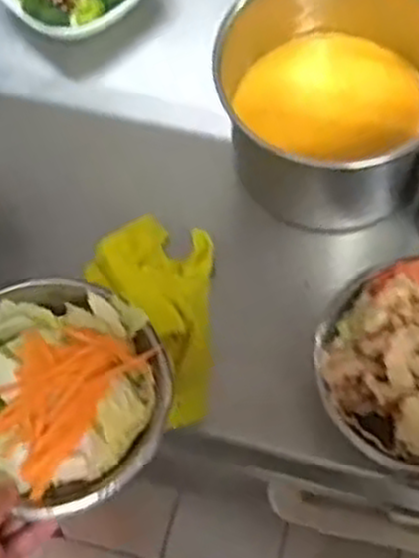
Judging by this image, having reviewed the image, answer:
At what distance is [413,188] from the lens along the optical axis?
69.6 cm

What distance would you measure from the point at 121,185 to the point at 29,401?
0.319 m

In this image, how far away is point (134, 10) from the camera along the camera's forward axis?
805 mm

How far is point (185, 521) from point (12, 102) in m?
0.908

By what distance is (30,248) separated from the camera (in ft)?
2.573

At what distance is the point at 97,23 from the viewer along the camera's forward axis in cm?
79.0

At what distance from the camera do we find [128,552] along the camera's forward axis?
141.5 cm

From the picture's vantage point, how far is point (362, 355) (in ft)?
1.908

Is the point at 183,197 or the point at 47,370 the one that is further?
the point at 183,197

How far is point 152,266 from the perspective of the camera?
2.237ft

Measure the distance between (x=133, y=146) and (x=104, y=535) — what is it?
86.8cm

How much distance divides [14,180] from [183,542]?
87.1 centimetres

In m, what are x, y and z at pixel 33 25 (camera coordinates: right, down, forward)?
(-0.170, -0.246, 0.784)

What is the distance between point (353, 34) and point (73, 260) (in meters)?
0.347

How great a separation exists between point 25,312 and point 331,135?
1.040 ft

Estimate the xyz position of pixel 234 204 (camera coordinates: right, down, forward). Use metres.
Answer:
(0.026, -0.076, 0.813)

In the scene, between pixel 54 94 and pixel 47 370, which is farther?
pixel 54 94

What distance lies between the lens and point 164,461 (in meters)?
1.388

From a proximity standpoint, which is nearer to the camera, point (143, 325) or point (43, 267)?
point (143, 325)

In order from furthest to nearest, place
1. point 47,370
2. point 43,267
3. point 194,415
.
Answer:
point 43,267 > point 194,415 > point 47,370

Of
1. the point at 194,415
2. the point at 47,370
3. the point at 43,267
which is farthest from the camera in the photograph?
the point at 43,267

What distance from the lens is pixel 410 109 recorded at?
0.697 meters

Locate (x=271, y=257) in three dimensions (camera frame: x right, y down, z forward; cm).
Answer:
(6.4, -2.2, 81.3)
